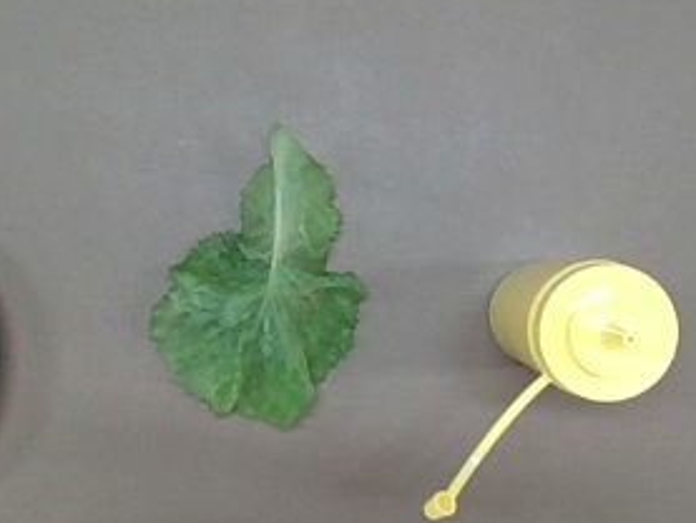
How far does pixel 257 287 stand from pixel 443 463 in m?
0.157

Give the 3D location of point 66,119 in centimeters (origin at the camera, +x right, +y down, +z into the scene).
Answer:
(-17.2, -8.6, 59.6)

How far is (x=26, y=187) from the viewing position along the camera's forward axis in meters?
0.596

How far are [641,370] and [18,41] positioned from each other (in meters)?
0.412

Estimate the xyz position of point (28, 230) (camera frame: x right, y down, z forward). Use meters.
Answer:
(-0.197, -0.019, 0.596)

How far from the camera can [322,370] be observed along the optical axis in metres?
0.589

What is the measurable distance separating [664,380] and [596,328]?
18.4cm

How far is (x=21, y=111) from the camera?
59.6cm

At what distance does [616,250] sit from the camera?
23.38 inches

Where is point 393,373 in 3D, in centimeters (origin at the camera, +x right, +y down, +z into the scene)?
(2.7, 6.9, 59.5)

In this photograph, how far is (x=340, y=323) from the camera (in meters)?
0.588

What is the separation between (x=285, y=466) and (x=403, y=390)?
0.086 meters

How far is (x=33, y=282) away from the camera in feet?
1.954

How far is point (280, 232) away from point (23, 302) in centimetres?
16.5

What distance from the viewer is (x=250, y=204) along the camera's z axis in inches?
23.38

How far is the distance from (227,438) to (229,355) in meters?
0.055

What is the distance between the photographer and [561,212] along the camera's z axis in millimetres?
594

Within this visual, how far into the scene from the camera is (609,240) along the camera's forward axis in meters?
0.594
